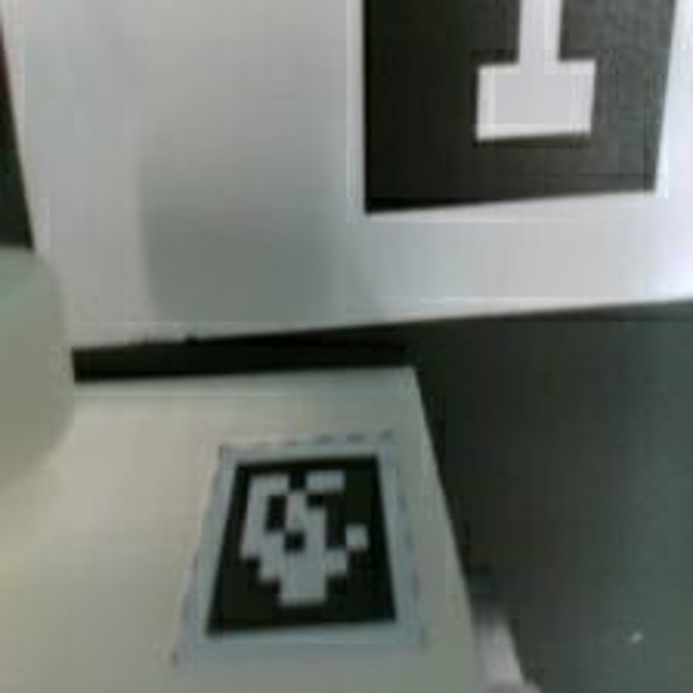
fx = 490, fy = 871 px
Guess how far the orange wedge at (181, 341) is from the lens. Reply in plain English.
I can't tell, because I don't see any orange wedge.
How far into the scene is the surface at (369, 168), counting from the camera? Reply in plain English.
Somewhere near 8 cm.
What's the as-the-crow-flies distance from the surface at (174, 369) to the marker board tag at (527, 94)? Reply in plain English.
It's about 6 cm.
